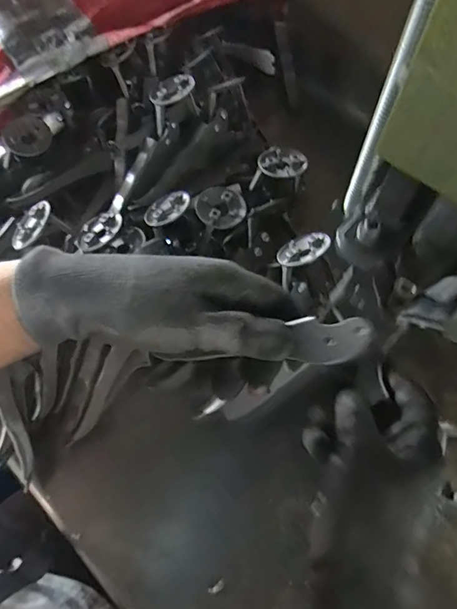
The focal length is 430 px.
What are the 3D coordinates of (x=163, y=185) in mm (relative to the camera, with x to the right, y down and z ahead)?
(-62, -113, 410)

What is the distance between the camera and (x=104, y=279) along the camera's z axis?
0.695ft

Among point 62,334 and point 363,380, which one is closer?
point 62,334

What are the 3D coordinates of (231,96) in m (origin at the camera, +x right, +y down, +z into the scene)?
(0.003, -0.221, 0.460)

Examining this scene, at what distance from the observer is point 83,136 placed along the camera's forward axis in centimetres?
46.1

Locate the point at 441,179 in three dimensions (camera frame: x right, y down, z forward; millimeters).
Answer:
(74, -43, 150)

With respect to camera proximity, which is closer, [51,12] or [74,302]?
[74,302]

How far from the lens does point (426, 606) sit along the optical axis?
0.307 m

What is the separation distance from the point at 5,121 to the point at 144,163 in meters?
0.140

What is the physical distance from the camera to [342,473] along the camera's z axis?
0.242 meters

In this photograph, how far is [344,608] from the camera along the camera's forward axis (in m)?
0.210

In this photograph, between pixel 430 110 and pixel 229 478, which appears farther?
pixel 229 478

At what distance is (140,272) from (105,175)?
264 mm

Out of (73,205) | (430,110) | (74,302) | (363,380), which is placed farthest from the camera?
(73,205)

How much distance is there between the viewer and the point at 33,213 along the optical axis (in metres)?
0.342

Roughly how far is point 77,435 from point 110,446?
0.303 feet

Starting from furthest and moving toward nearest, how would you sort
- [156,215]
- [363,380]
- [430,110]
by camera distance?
[156,215] > [363,380] > [430,110]

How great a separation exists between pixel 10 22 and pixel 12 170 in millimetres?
146

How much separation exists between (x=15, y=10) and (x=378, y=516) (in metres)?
0.534

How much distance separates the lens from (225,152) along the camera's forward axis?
446 mm

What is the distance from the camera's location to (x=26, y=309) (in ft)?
0.703

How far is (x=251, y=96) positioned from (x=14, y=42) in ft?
0.789

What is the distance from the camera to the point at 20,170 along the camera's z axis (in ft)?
1.392
